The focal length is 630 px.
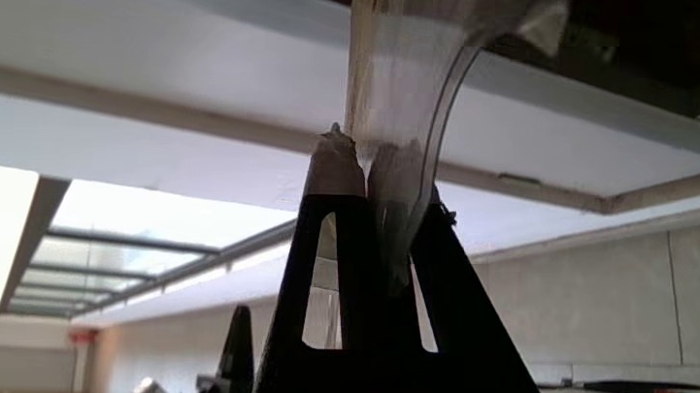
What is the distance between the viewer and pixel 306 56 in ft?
2.503

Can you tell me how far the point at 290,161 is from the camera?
3.512 ft

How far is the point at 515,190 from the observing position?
127.2 cm

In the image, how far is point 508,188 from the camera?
4.142 feet

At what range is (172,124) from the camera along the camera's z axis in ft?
3.129
